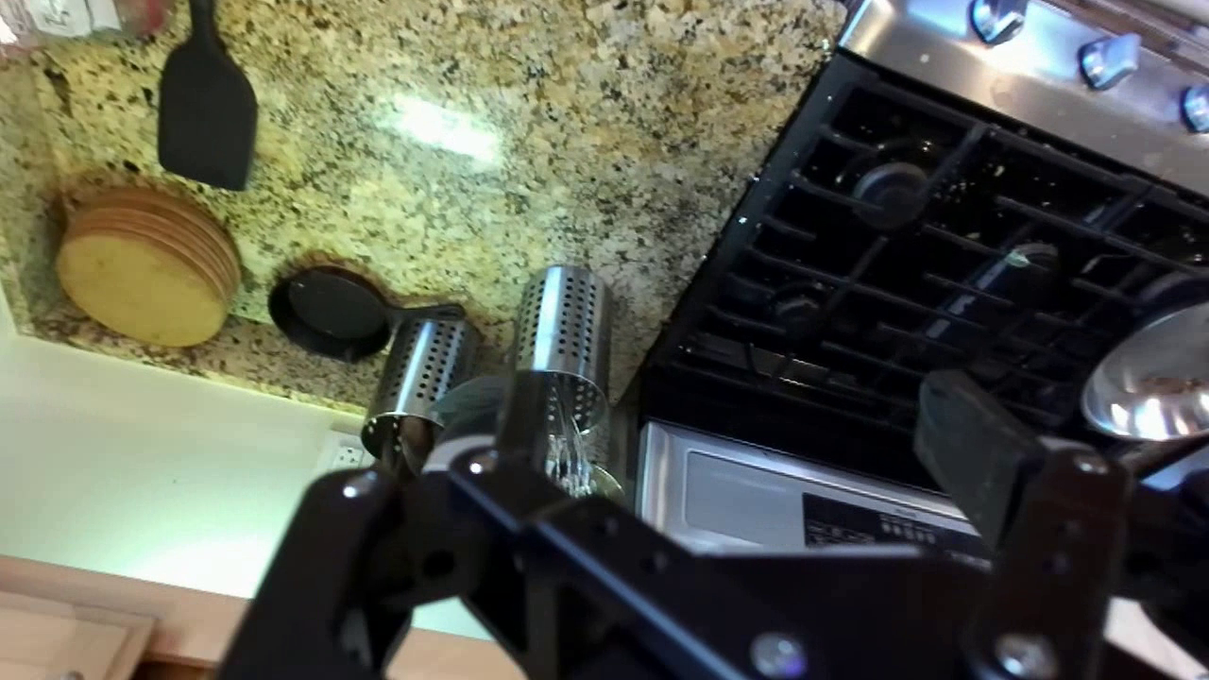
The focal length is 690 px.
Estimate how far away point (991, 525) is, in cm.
13.7
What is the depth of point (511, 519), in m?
0.100
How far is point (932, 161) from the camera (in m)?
0.745
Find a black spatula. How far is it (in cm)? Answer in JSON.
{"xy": [208, 97], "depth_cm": 72.1}
